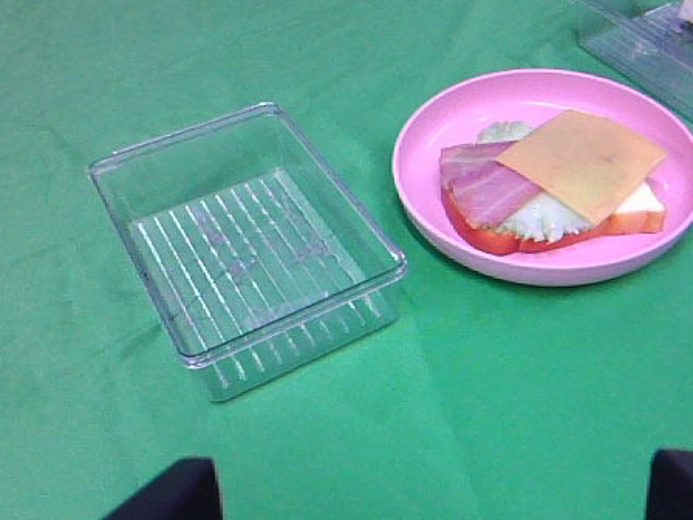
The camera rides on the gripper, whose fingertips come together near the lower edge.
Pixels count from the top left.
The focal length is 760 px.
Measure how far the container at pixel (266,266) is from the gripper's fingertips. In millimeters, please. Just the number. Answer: 396
